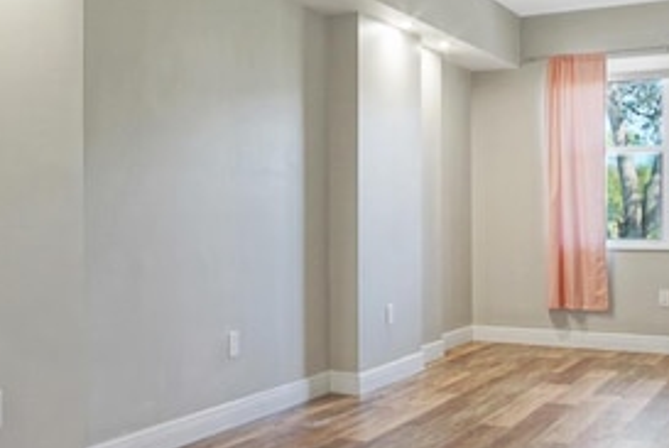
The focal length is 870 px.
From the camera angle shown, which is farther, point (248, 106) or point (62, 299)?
point (248, 106)

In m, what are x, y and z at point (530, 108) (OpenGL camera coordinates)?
(1.58, 0.93, -6.98)

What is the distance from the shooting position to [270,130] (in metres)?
4.70

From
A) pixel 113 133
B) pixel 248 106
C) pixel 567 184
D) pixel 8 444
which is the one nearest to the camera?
pixel 8 444

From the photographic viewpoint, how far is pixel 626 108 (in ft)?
22.2

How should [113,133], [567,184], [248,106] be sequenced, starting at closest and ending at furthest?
1. [113,133]
2. [248,106]
3. [567,184]

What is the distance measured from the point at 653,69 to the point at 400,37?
2.29 meters

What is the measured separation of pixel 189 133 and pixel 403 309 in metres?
2.14

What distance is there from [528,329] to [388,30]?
9.40ft

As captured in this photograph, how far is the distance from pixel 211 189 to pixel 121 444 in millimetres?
1260

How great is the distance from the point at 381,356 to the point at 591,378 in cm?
139

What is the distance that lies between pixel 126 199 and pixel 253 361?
1.26 meters

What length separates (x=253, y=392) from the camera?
4571mm

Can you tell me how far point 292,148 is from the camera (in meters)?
4.89

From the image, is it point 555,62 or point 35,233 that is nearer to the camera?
point 35,233

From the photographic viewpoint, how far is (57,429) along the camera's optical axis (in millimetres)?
3156

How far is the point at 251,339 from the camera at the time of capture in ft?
15.0

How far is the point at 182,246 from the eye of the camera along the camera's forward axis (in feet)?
13.4

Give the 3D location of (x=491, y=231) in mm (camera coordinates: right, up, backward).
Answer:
(1291, -58, -7154)

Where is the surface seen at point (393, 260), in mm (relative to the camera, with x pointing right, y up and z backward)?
(373, -229, -5505)

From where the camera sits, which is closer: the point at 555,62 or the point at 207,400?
the point at 207,400

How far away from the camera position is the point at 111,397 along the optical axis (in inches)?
144

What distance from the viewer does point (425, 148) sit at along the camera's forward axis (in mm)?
6182
